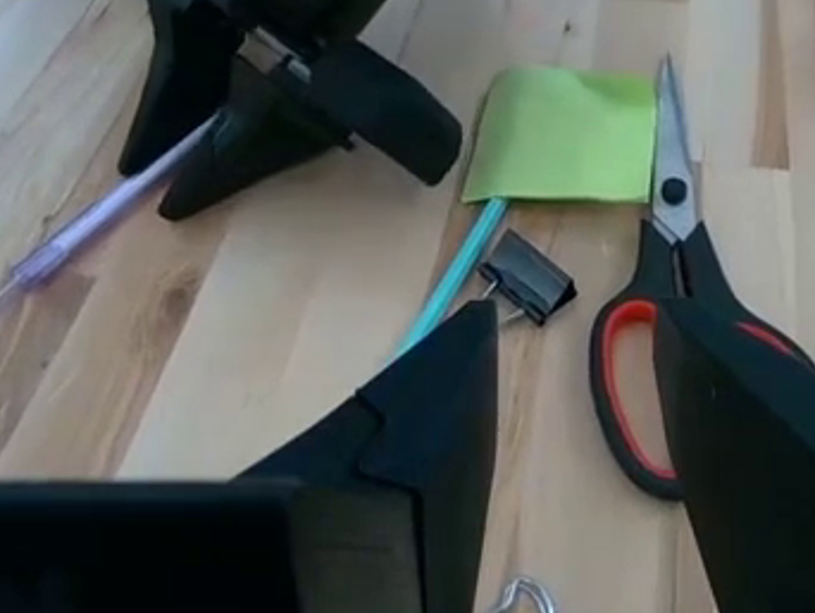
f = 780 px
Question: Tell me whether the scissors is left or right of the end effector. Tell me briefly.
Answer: From what I can see, right.

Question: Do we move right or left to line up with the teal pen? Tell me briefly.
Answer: Hmm, left.

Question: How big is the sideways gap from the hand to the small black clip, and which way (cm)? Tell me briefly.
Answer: About 0.2 cm left, I think.

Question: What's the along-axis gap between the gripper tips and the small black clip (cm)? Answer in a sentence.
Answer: That'd be 15.7 cm.

